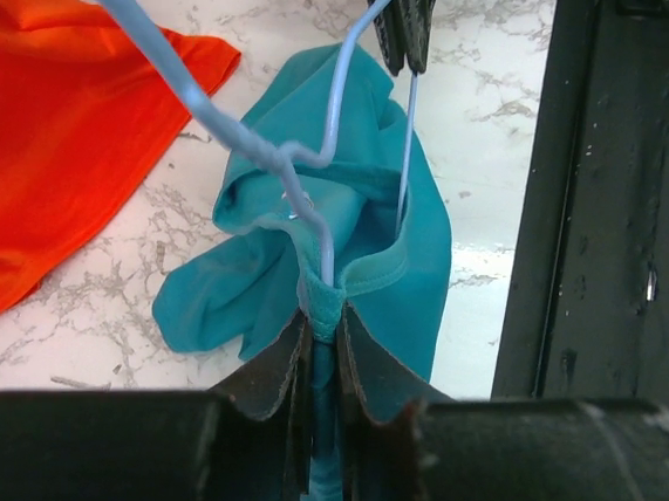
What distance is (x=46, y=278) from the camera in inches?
16.82

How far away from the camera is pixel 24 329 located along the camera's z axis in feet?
1.374

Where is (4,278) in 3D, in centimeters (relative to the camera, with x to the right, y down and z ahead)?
(-30.9, 2.6, 42.2)

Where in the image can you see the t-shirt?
(423,276)

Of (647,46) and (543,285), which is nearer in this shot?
(543,285)

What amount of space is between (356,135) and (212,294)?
0.525 ft

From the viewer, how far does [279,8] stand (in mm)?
456

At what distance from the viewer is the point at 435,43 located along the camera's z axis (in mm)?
418

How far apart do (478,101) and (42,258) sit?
1.360 ft

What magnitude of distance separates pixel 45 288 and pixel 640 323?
1.654 feet

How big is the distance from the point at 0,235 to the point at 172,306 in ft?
0.673

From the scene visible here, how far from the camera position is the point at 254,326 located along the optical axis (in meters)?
0.358

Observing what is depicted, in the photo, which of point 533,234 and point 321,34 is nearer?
point 533,234

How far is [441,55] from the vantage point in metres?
0.414

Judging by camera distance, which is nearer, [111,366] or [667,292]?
[667,292]

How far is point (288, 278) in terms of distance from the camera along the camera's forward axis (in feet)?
1.133

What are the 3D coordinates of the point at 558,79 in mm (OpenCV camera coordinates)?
(193, -148, 395)

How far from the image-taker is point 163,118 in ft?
1.451
